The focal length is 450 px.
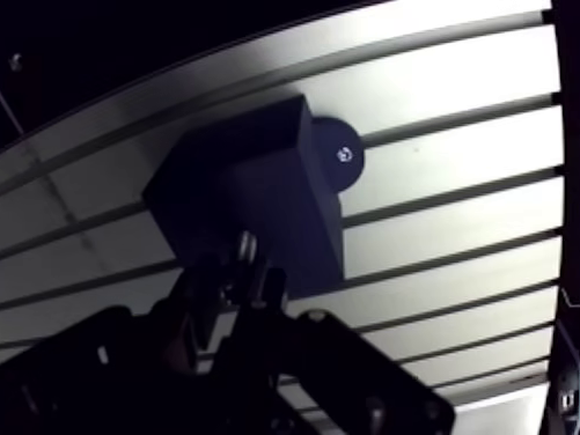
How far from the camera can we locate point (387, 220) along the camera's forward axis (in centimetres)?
27.5

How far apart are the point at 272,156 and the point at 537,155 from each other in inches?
6.73

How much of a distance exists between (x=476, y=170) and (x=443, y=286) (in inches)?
3.69

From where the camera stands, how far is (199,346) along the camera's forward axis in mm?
148

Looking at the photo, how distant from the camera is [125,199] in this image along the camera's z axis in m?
0.277

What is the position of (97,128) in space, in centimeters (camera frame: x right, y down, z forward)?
(-11.8, -5.4, 25.0)

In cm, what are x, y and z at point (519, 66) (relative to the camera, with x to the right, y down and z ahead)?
(12.6, -8.5, 21.2)

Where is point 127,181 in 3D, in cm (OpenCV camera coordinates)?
(-10.3, -2.3, 26.9)

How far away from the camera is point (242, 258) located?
0.185 m

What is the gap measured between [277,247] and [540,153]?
171 millimetres

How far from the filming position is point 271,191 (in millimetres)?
187

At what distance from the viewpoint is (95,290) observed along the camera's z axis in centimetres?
32.9

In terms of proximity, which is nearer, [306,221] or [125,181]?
[306,221]

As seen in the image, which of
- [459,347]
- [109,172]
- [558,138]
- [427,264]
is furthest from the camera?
[459,347]

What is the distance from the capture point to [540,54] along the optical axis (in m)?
0.207

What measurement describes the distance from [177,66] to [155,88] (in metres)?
0.018

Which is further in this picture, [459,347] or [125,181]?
[459,347]

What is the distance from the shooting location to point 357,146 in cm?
23.9

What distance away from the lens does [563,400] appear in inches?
14.32

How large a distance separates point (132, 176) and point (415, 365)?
0.885 feet

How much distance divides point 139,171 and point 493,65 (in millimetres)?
218

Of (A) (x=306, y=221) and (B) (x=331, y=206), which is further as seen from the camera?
(B) (x=331, y=206)

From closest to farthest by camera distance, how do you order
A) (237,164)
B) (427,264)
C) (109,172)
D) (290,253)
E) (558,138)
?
1. (237,164)
2. (290,253)
3. (558,138)
4. (109,172)
5. (427,264)
